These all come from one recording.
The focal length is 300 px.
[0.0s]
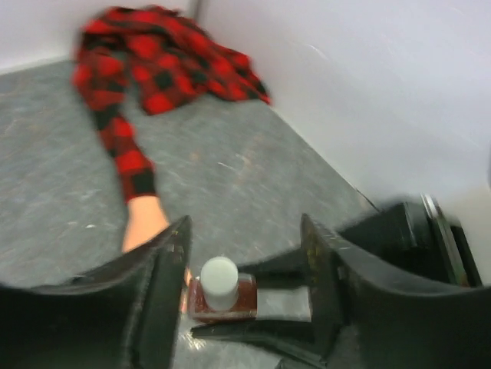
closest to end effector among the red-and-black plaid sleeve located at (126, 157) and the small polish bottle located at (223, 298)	small polish bottle
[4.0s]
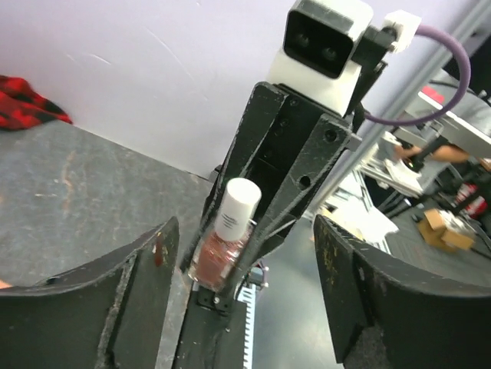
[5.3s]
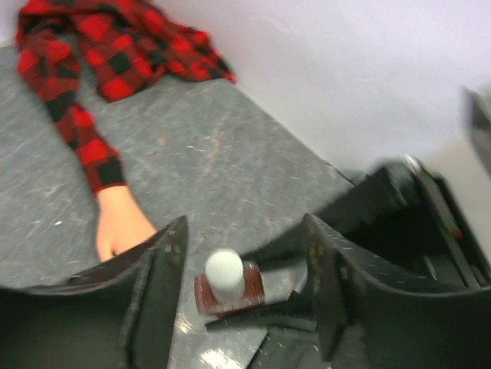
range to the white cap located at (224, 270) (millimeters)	119
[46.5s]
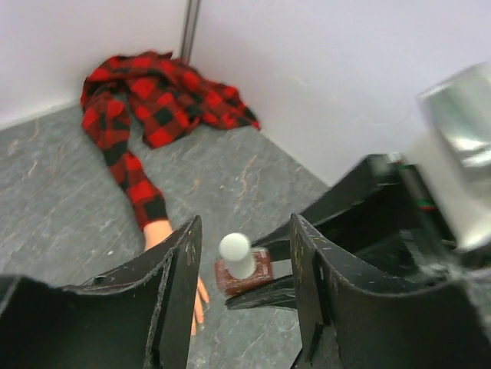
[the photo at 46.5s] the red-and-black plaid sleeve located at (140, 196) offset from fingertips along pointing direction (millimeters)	248
